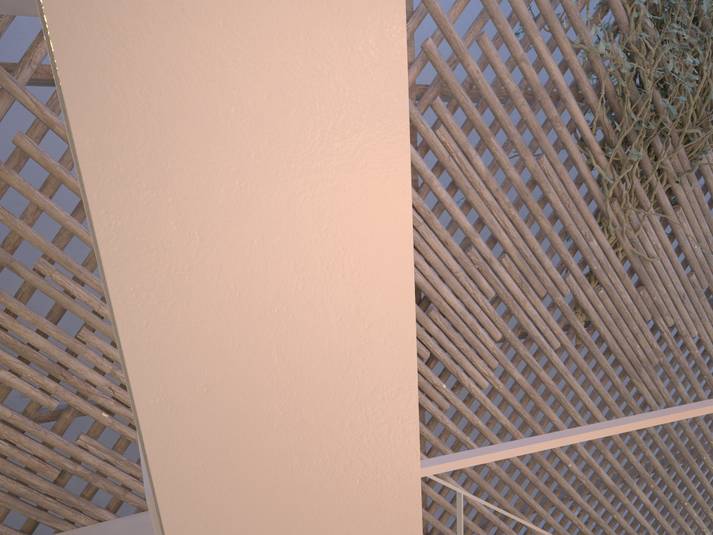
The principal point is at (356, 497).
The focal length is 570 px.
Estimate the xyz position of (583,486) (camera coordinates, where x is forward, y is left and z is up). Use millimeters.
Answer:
(2670, -1060, 53)

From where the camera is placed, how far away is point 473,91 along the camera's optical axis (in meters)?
1.83

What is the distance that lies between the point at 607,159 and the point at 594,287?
1.43ft

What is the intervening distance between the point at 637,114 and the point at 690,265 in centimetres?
74

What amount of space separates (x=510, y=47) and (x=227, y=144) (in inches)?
78.6

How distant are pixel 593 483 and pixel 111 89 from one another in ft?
8.90

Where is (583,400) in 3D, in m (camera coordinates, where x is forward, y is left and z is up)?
(2.38, -0.94, 0.40)

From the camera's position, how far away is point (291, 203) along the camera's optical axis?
0.26 metres

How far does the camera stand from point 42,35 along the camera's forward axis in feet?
4.19

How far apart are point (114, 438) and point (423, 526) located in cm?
185

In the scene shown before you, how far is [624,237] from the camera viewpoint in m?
2.18

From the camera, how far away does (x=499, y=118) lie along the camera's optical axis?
5.90 feet

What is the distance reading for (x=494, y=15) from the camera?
1681mm

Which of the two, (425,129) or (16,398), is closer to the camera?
(425,129)

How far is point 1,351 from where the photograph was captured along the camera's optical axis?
4.53 feet

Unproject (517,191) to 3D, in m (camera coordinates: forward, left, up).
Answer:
(1.92, -0.54, 1.03)

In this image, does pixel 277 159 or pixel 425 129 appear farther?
pixel 425 129

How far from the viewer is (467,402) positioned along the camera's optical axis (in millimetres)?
2167

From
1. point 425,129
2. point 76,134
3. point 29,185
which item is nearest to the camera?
point 76,134

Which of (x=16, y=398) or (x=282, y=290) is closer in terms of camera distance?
(x=282, y=290)

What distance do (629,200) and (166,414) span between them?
2447 mm

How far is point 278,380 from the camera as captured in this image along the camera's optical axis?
0.95 feet

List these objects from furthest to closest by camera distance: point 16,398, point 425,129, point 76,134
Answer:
point 16,398
point 425,129
point 76,134
